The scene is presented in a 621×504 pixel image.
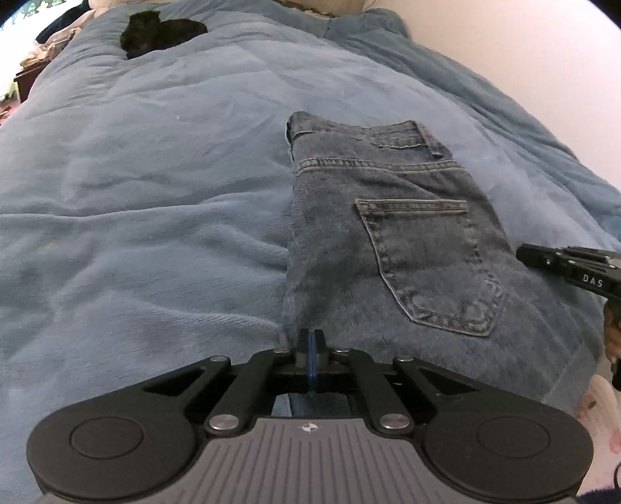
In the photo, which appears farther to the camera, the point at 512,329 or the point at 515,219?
the point at 515,219

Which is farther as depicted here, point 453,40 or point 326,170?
point 453,40

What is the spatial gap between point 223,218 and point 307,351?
133 millimetres

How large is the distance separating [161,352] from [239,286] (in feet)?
0.206

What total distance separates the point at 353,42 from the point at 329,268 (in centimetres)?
131.5

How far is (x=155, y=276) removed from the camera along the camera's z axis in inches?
6.64

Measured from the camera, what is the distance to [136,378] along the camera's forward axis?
0.410ft

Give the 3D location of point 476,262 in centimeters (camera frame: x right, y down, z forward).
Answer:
(13.3, -0.4, 20.7)

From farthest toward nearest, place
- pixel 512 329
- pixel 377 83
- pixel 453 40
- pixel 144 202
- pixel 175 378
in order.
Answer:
pixel 453 40 → pixel 377 83 → pixel 144 202 → pixel 512 329 → pixel 175 378

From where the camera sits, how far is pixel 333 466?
47 millimetres

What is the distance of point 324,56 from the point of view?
0.476m

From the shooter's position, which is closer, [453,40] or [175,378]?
[175,378]

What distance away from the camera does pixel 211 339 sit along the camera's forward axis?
0.494 feet

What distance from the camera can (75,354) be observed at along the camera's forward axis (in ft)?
0.392

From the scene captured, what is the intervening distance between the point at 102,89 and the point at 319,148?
1.542 feet

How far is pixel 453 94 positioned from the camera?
76.0 cm

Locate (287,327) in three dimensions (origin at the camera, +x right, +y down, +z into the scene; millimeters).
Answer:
(-14, 33, 159)

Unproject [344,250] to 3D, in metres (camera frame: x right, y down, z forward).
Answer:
(0.021, -0.011, 0.185)

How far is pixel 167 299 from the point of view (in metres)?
0.161

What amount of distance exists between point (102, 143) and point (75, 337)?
0.236m

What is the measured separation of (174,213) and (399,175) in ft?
0.605

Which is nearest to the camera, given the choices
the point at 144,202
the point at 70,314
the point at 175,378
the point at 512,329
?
the point at 175,378

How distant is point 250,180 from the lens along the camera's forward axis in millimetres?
233
